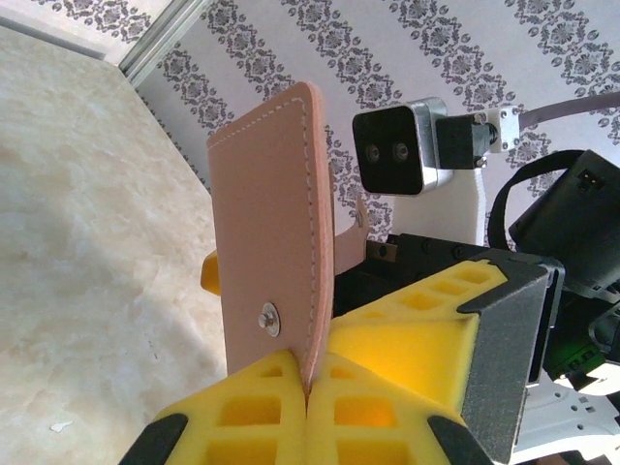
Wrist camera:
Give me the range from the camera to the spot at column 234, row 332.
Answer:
approximately 122 mm
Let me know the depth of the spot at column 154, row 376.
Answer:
approximately 375 mm
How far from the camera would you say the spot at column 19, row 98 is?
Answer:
approximately 456 mm
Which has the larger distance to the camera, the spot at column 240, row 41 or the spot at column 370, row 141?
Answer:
the spot at column 240, row 41
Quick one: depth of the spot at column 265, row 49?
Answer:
approximately 711 mm
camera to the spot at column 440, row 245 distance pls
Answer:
approximately 166 mm
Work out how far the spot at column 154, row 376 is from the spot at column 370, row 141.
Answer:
approximately 319 mm
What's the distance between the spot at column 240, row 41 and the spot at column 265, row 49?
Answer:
approximately 55 mm
